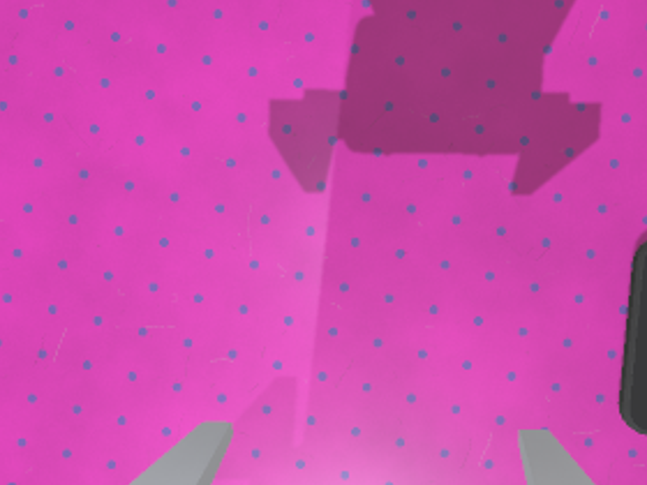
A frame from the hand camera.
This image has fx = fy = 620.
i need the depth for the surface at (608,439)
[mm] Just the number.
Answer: 231
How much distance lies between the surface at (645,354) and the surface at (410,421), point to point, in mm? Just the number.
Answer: 96
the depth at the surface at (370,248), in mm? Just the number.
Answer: 247
